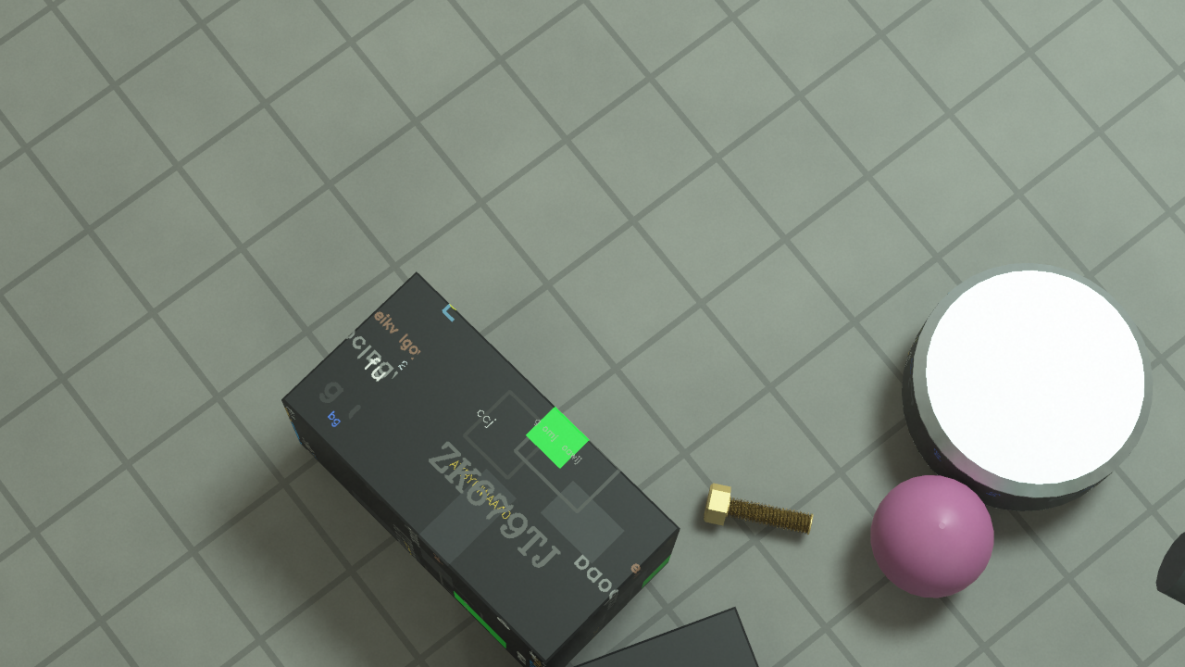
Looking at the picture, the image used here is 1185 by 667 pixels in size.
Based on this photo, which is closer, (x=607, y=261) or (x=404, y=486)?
(x=404, y=486)

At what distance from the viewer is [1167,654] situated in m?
0.87

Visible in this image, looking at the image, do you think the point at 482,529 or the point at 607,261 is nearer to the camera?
the point at 482,529

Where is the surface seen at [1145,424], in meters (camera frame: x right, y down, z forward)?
(0.194, 0.032, 0.856)

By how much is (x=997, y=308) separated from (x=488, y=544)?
0.20 meters

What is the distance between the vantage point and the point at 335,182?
2.962 feet

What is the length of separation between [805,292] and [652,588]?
124 mm

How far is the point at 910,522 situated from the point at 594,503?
0.373 ft

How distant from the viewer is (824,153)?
0.91 m

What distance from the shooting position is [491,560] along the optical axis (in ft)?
2.61

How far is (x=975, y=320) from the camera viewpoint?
0.86 m

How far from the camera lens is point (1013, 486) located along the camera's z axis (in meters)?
0.85

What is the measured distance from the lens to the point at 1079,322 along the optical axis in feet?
2.82

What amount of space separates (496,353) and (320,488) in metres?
0.10

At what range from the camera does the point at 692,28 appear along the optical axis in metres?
0.92

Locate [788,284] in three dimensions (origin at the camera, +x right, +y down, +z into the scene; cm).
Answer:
(7.2, -1.8, 89.8)
